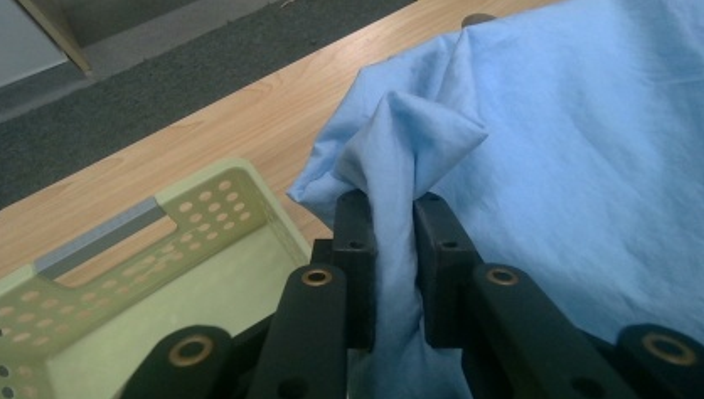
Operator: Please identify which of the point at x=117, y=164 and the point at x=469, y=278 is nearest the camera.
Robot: point at x=469, y=278
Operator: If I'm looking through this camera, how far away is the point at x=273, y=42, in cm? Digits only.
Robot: 129.0
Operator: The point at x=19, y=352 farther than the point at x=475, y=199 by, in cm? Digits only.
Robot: 12.0
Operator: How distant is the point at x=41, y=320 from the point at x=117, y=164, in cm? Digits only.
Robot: 16.2
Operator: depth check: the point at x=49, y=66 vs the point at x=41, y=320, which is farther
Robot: point at x=49, y=66
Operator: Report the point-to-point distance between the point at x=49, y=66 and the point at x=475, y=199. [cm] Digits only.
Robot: 153.2
